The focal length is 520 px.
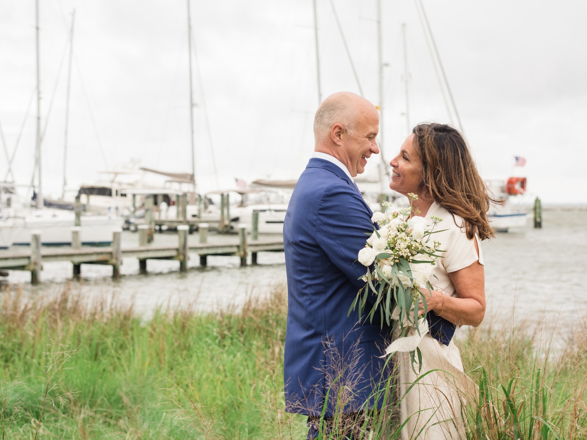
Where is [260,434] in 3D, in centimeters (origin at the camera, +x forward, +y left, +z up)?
(381, 24, -157)

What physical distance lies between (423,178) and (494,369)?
972 mm

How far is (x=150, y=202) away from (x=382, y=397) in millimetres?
29383

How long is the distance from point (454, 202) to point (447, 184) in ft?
0.32

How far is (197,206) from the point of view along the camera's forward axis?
39707 millimetres

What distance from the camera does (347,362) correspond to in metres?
2.15

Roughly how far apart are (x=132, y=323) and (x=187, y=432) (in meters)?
3.70

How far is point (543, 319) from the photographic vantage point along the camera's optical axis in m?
2.71

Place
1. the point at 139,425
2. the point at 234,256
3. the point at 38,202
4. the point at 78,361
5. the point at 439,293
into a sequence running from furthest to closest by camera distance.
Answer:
the point at 38,202
the point at 234,256
the point at 78,361
the point at 139,425
the point at 439,293

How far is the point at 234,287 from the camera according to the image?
48.9 feet

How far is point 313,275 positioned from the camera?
218cm

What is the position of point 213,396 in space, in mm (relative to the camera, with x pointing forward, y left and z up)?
(4339, 667, -1479)

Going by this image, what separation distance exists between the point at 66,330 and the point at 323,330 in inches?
186

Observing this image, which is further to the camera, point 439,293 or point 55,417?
point 55,417

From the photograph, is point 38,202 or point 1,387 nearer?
point 1,387

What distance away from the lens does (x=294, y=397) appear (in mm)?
2260

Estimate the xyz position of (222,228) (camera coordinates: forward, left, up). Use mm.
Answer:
(34242, 4713, -536)

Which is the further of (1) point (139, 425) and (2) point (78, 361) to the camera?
(2) point (78, 361)

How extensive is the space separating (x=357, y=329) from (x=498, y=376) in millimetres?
807

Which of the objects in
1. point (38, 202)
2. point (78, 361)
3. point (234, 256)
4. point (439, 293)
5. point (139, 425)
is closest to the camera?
point (439, 293)

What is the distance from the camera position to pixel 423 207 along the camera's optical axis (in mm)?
2497

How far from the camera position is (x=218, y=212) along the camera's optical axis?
3927 cm

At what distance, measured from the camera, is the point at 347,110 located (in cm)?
232
